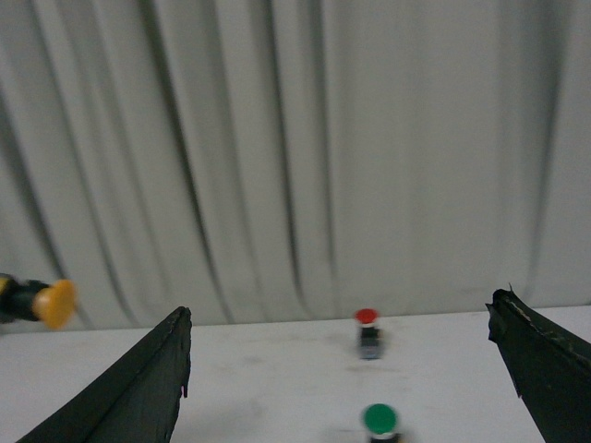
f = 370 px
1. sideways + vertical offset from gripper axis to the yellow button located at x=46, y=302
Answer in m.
0.198 m to the left and 0.119 m down
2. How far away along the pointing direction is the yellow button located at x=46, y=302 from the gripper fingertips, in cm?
13.4 cm
